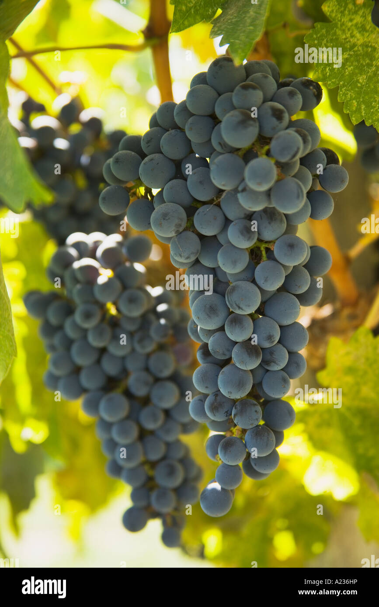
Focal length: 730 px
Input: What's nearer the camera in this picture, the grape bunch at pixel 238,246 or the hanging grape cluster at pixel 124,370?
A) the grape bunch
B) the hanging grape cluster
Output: A) the grape bunch
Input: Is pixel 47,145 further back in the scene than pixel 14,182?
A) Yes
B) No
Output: A) Yes
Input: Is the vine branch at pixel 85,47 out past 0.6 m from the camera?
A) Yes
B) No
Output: B) No
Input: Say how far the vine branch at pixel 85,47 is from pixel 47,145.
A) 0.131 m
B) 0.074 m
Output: B) 0.074 m
